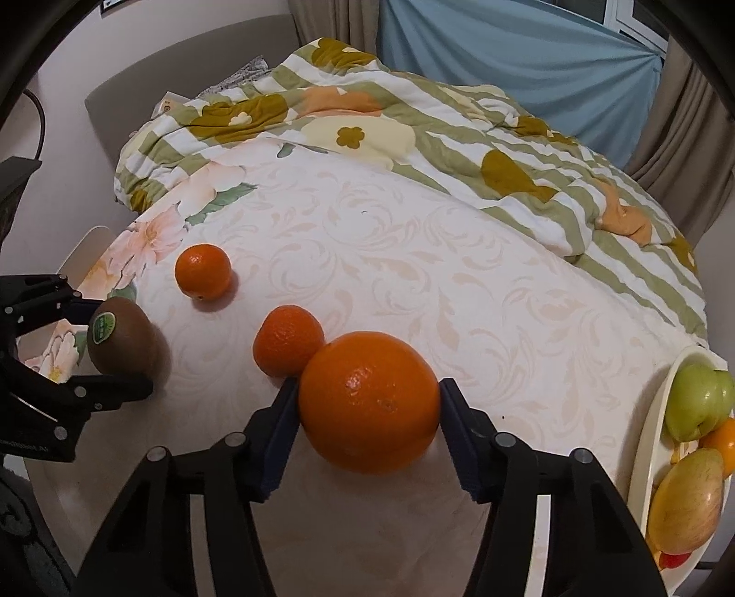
**What's the distance from my viewpoint to the sheet @ (414,257)?**
0.175 metres

**How far from the camera would you say the oranges @ (369,401) is?**
0.091 metres

**Find the distance between the point at (241,207) and the camera.**
0.207 metres

**depth check: the point at (432,446) vs the point at (318,259), which is farther**
the point at (318,259)

